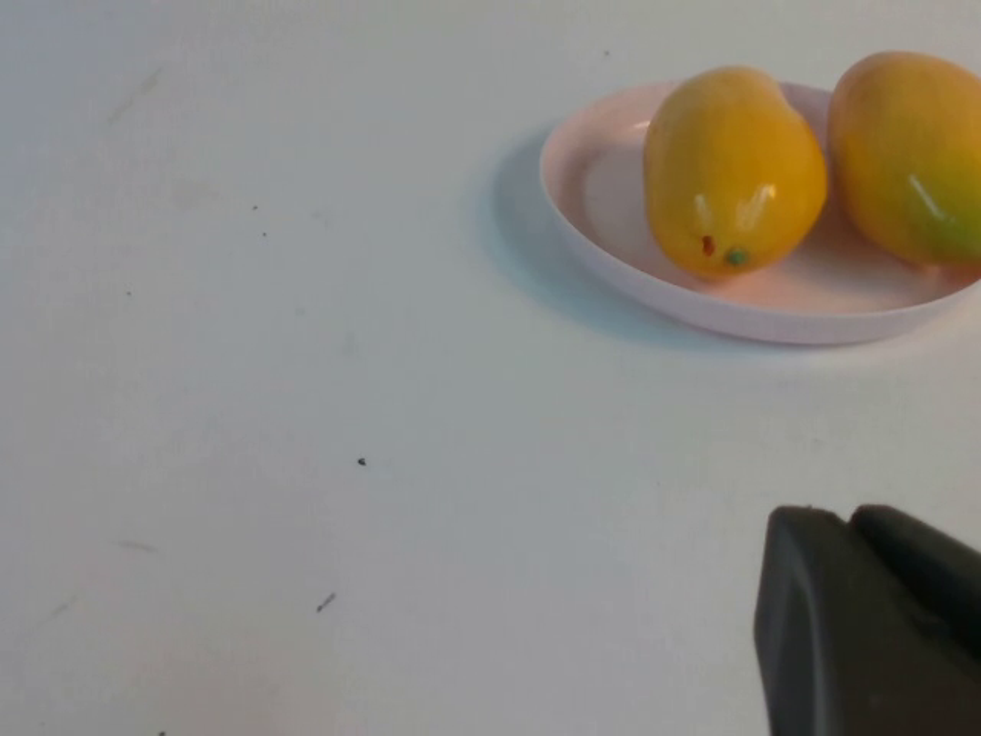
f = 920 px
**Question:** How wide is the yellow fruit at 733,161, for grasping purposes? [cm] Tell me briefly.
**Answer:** Best guess: 6.4 cm.

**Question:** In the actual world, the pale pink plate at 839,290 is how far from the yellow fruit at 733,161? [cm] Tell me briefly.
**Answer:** Around 7.2 cm.

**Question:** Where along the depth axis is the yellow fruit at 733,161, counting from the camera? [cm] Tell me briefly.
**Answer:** The depth is 31.5 cm.

